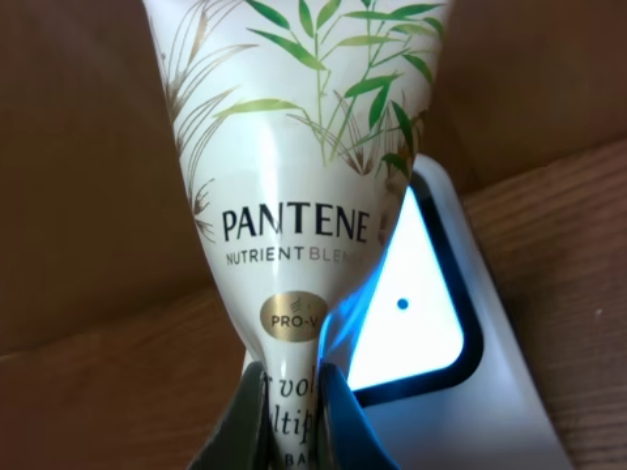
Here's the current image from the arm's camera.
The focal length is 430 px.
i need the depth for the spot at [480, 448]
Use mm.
~133 millimeters

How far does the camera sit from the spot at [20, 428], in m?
~0.398 meters

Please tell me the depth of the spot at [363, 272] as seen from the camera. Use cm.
~8.6 centimeters

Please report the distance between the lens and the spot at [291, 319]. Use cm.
~7.9 centimeters

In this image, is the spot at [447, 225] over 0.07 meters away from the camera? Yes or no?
yes

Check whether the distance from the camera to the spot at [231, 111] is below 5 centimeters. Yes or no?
no

